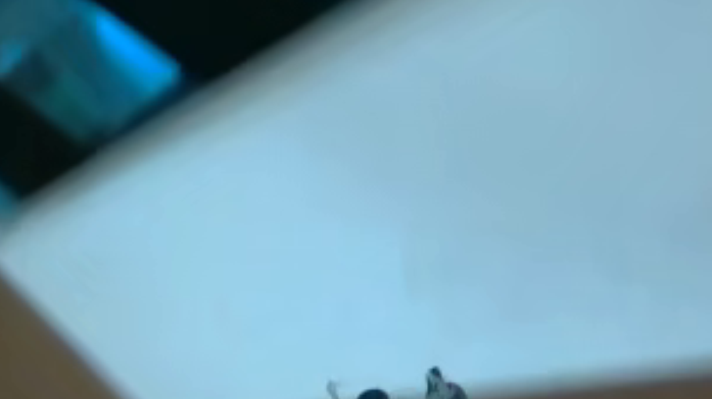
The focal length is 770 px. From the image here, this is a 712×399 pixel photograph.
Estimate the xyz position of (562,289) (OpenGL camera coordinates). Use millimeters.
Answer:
(166, -72, -604)

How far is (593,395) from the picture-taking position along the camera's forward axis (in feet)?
2.09

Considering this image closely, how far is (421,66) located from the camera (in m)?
0.54

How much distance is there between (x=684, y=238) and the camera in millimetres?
522

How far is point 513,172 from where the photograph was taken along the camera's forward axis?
0.56m

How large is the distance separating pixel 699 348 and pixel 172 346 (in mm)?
620

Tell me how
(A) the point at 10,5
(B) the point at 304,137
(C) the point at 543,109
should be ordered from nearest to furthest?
1. (C) the point at 543,109
2. (B) the point at 304,137
3. (A) the point at 10,5

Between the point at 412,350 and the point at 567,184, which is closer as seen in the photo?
the point at 567,184

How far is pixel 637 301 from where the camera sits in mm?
576

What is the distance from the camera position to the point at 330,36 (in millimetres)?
585

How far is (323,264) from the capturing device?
72.5 cm

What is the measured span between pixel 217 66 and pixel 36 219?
40.4cm

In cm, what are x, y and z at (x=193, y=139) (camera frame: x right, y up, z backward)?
(-14.8, 5.5, -71.0)

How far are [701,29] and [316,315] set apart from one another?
1.555 feet

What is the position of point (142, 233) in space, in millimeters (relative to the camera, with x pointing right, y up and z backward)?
(-230, -37, -836)

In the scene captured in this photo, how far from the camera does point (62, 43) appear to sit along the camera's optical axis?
33.08 inches

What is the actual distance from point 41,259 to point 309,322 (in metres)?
0.40

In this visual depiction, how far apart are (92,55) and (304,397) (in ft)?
1.47

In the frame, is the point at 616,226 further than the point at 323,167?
No

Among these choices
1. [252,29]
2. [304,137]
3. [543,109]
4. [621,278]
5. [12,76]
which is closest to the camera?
[543,109]

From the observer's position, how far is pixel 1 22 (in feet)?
2.85

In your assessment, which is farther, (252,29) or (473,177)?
(252,29)

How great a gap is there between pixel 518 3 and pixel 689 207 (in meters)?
0.18
